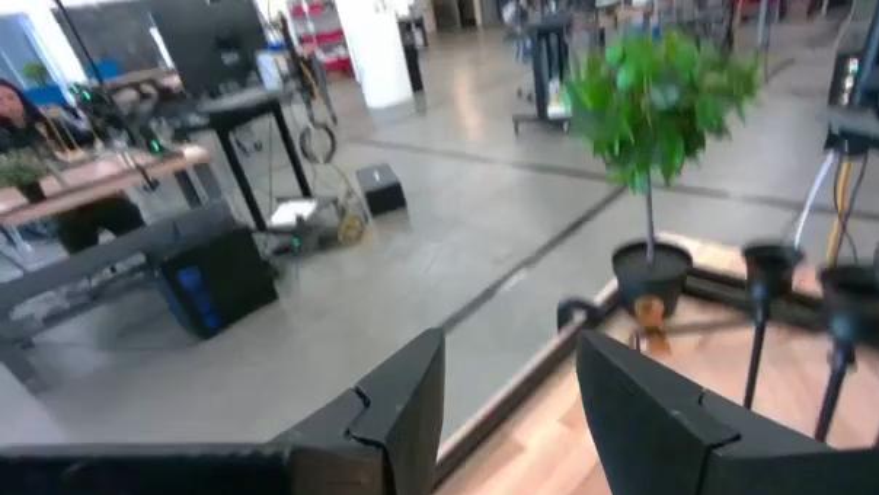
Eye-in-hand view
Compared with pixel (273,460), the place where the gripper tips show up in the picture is higher.
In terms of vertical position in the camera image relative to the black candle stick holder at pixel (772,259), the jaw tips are further down.
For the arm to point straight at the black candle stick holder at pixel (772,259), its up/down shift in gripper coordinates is 32 millimeters down.
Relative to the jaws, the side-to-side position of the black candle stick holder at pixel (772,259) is 161 millimeters to the right.
